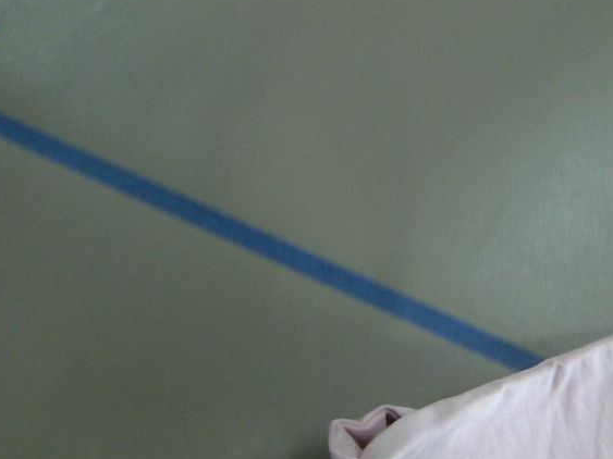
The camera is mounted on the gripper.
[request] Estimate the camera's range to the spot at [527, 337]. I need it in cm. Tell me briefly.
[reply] From the lens, the spot at [527, 337] is about 21.1cm away.
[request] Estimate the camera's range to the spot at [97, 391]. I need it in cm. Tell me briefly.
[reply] From the lens, the spot at [97, 391] is about 19.8cm away.
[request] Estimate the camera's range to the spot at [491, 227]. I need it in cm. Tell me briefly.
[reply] From the lens, the spot at [491, 227] is about 22.2cm away.
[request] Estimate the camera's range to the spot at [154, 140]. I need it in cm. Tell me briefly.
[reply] From the lens, the spot at [154, 140] is about 22.7cm away.
